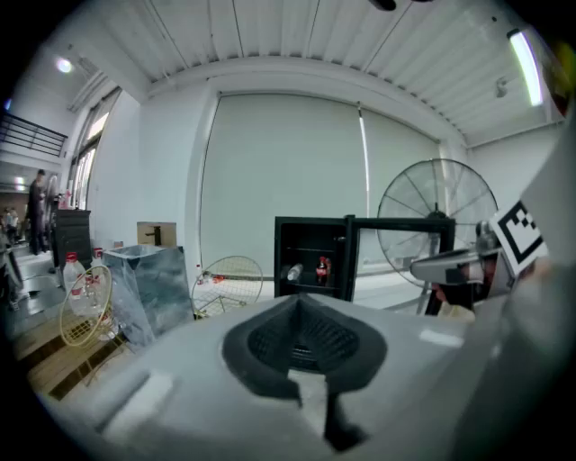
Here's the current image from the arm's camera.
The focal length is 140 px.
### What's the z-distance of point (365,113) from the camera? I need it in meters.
That's 1.247 m.

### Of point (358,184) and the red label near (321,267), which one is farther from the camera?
Point (358,184) is further away.

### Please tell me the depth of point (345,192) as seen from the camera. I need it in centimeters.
128.3 cm.

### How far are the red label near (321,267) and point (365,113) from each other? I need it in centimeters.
I'd say 183.7 cm.

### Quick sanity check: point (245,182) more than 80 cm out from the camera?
Yes

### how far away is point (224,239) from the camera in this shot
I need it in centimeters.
Roughly 123.0 cm.

